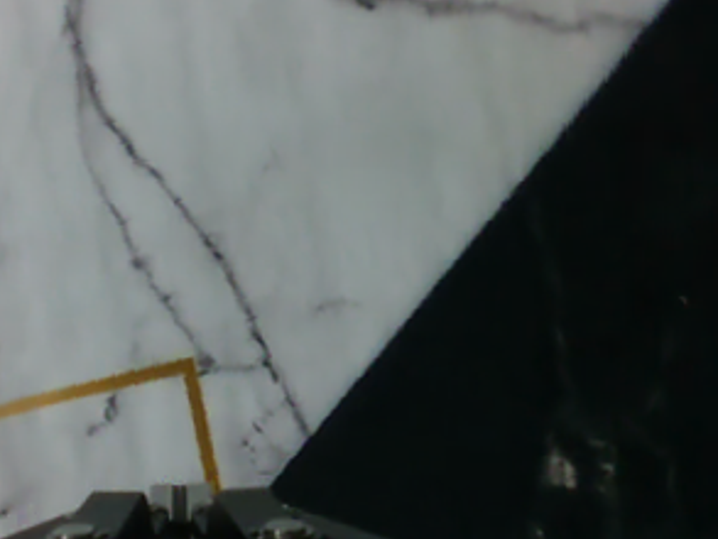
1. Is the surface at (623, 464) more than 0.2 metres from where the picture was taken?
Yes
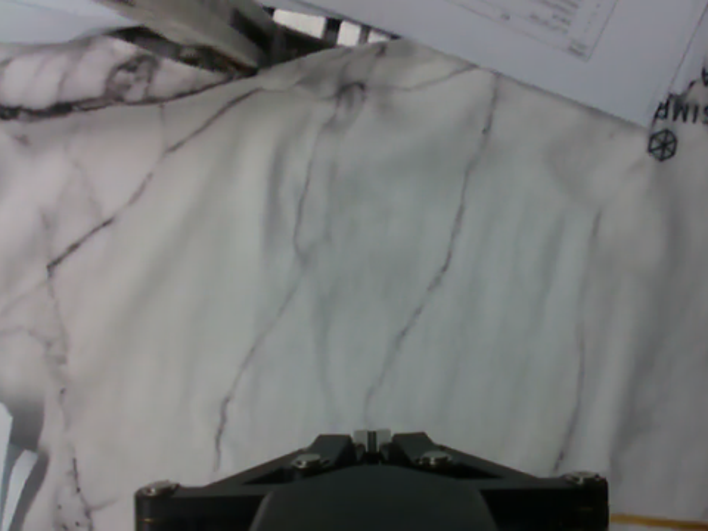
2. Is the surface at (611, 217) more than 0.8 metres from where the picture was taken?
No
